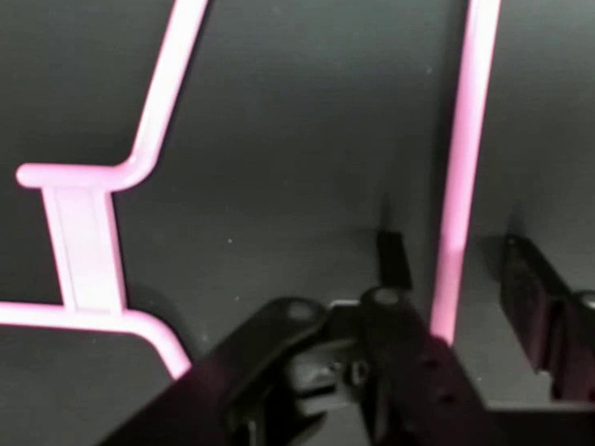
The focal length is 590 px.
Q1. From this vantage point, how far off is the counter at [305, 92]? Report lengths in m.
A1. About 0.159 meters

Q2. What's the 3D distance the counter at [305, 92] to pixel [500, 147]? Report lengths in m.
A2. About 0.055 meters

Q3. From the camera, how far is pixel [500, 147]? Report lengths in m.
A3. About 0.155 meters

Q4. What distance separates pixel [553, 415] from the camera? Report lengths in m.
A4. About 0.092 meters

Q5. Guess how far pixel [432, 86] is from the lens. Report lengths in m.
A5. About 0.152 meters

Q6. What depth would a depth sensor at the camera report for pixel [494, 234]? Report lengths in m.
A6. About 0.166 meters

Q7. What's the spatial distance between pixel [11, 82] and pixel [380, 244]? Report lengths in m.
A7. About 0.113 meters

